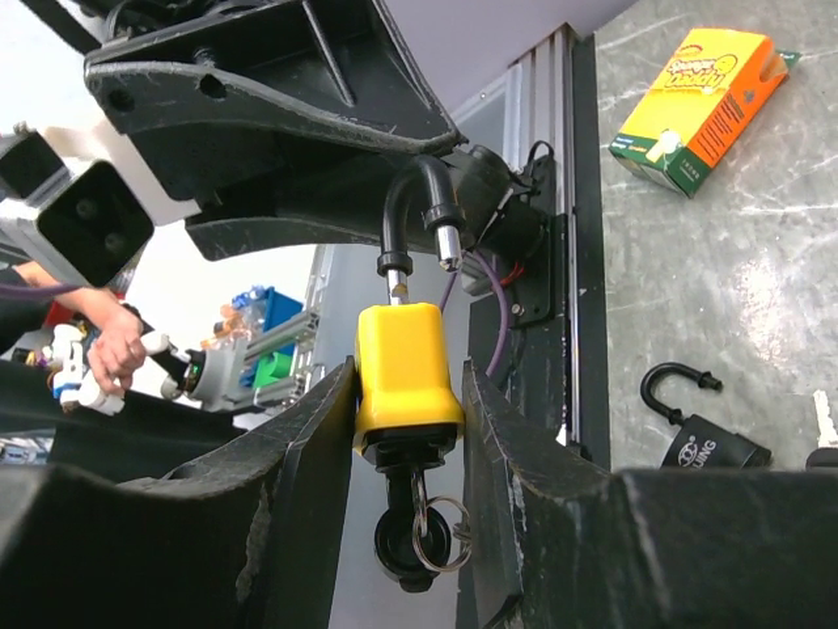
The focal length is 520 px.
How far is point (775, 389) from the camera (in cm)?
33.4
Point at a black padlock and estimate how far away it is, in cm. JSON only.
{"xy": [702, 444], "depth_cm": 33.1}
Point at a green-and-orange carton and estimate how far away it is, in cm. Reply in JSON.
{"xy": [723, 72], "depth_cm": 39.1}
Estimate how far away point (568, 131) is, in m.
0.58
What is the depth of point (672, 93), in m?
0.42
